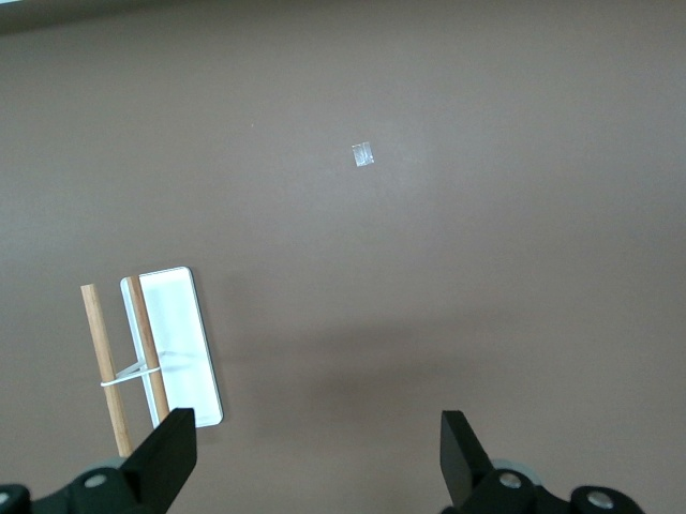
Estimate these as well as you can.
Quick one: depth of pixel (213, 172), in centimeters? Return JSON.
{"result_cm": 59.4}

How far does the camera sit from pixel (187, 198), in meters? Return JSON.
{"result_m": 0.599}

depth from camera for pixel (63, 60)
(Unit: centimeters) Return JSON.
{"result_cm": 59.2}

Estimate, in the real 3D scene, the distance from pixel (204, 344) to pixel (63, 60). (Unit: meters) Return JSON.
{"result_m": 0.456}

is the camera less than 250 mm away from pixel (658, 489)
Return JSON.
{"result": false}

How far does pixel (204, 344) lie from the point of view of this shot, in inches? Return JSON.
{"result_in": 24.0}

